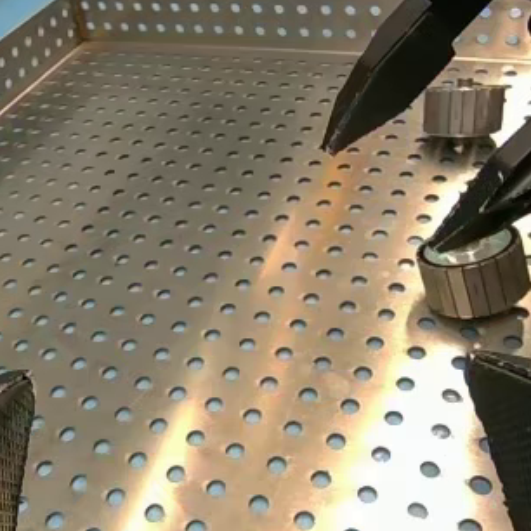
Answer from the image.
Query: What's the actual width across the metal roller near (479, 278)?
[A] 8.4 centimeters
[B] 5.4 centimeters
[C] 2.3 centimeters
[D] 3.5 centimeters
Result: [D] 3.5 centimeters
